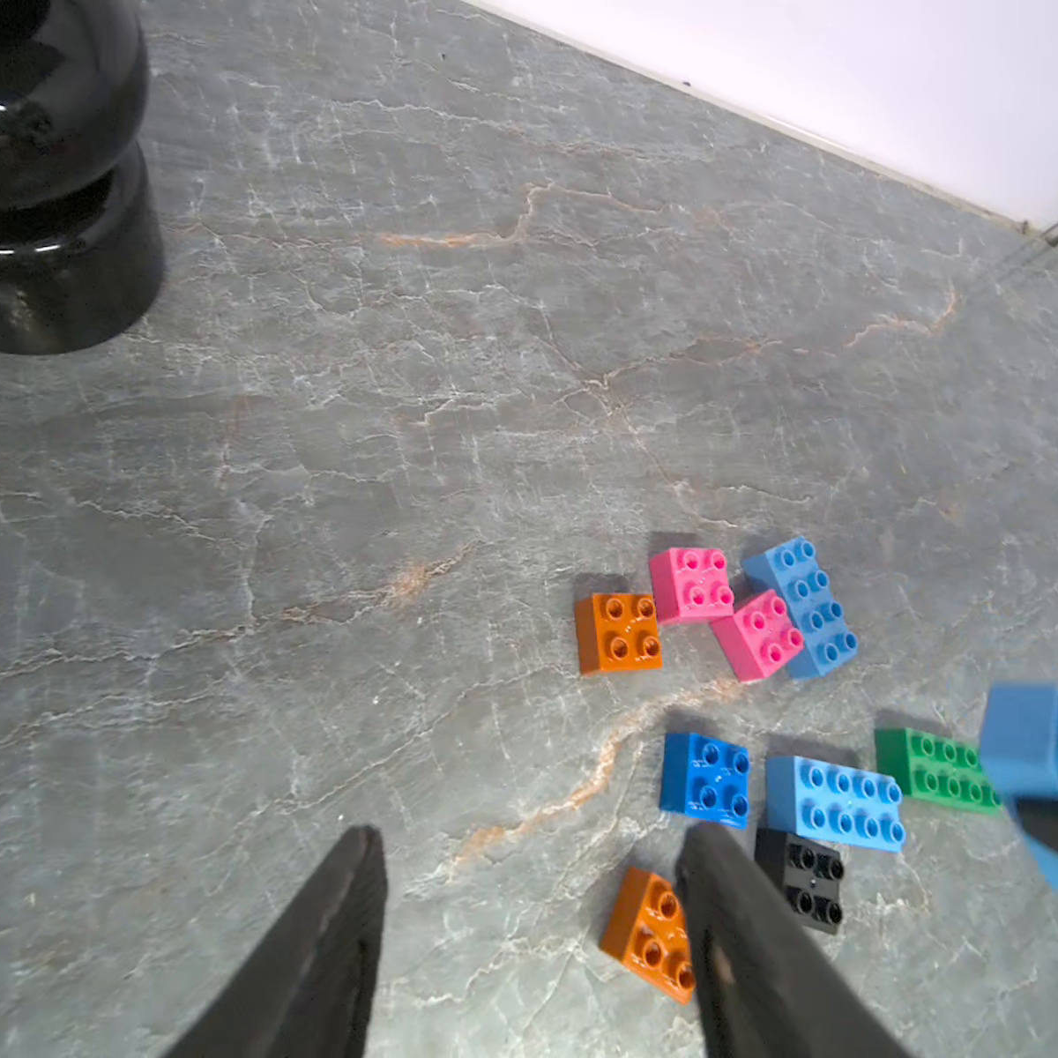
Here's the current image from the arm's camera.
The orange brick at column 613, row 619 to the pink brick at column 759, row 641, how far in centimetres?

8.4 cm

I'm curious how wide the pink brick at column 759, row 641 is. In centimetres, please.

3.6 cm

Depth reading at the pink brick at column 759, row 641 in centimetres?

29.2 cm

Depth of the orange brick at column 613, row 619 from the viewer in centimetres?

26.0 cm

